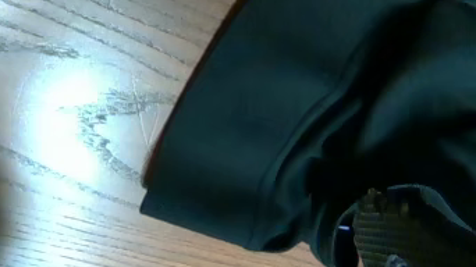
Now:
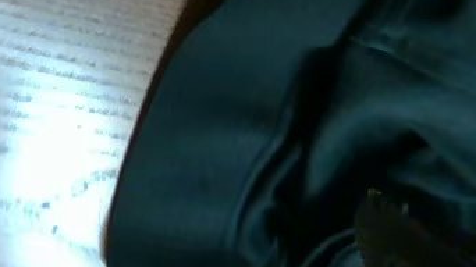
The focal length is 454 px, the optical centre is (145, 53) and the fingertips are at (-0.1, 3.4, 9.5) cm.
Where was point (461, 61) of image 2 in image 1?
out of view
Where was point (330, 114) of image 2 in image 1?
[400, 72]
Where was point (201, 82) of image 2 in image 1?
[277, 21]
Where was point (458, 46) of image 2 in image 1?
out of view
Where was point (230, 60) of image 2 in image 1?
[311, 3]
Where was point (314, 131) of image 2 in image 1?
[381, 87]
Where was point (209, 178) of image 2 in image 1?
[262, 120]
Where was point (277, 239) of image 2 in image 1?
[311, 195]
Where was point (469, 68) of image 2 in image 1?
out of view
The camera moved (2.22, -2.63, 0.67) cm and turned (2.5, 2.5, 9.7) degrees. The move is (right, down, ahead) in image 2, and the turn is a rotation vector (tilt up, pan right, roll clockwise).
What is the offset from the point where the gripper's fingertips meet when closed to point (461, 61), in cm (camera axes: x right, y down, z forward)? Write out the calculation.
Match in image 1: out of view, so can't triangulate
Estimated depth ≈ 16.4 cm
Right of the camera ≈ 11.6 cm
Down from the camera ≈ 0.3 cm
From the fingertips = (right, down, depth) - fingertips = (11.6, 0.3, 16.4) - (-0.1, 3.4, 9.5) = (11.7, -3.1, 6.9) cm
Would the fingertips close on that exact spot? no
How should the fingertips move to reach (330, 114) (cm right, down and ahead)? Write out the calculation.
Match in image 1: (400, 72)
Lens distortion: small
Corrected for the turn = (400, 72) rotated by (-2.5, -2.5, -9.7) degrees = (376, 50)
Shift in y = 50 - 114 = -64 px
Pixels from centre = 50 - 53 = -3 px
Depth = (focal length * move down - pixels from centre * move ahead) / shift = (454 * (-2.63) - (-3) * 0.67) / (-64) = (-1194.02 - (-2.01)) / (-64) = -1192.01 / (-64) = 18.6 cm
Right of the camera = (x - centre x) * depth / focal length = (330 - 145) * 18.6 / 454 = 7.6 cm
Down from the camera = (y - centre y) * depth / focal length = (114 - 53) * 18.6 / 454 = 2.5 cm
From the fingertips = (right, down, depth) - fingertips = (7.6, 2.5, 18.6) - (-0.1, 3.4, 9.5) = (7.7, -0.9, 9.1) cm
Would the fingertips close on that exact spot? no
